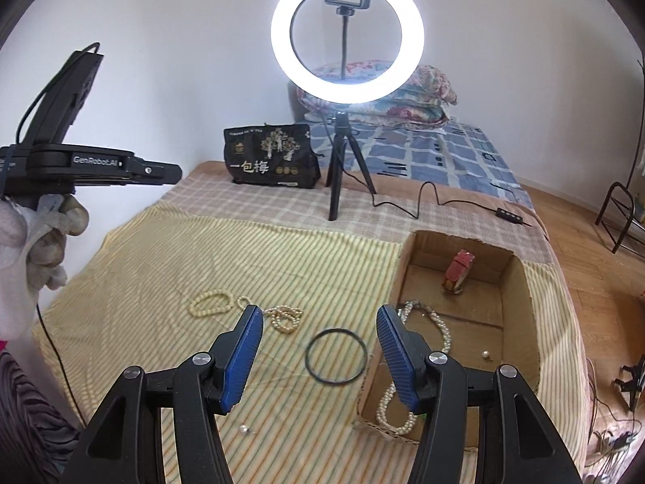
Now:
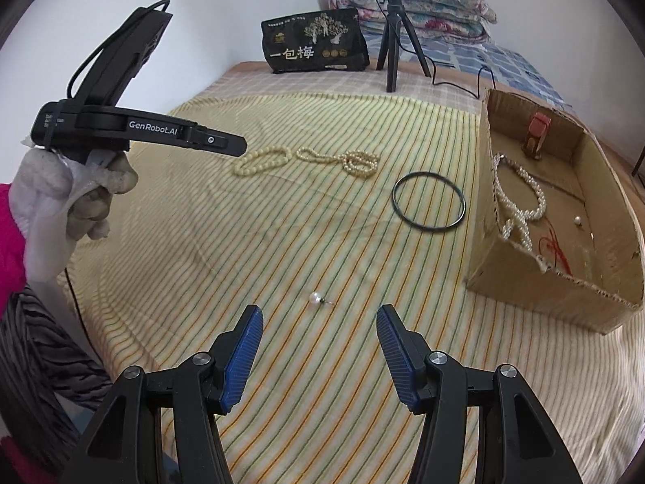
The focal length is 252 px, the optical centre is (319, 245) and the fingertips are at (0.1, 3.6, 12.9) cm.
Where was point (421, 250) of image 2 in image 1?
[321, 399]
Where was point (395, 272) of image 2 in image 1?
[300, 415]
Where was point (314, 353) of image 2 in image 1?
[243, 461]
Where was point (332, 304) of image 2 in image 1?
[255, 433]
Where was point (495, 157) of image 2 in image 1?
[407, 306]
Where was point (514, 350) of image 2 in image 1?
[389, 472]
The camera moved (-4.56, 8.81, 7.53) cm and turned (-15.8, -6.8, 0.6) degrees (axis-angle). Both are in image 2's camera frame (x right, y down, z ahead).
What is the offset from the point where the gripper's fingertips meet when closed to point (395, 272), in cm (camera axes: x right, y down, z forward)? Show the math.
Same point in image 1: (300, 415)
Lens distortion: too large to triangulate
Depth ≈ 17.5 cm
Right of the camera ≈ 5.5 cm
Down from the camera ≈ 1.9 cm
Offset = (right, down, depth) − fingertips = (5.5, 1.9, 17.5) − (0.1, 3.6, 12.9) = (5.4, -1.7, 4.6) cm
Between the fingers? no
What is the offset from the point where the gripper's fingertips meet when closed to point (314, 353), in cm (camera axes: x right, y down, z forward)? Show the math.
Same point in image 1: (243, 461)
Lens distortion: too large to triangulate
Depth ≈ 15.3 cm
Right of the camera ≈ -0.3 cm
Down from the camera ≈ 7.0 cm
Offset = (right, down, depth) − fingertips = (-0.3, 7.0, 15.3) − (0.1, 3.6, 12.9) = (-0.4, 3.4, 2.4) cm
Between the fingers? no
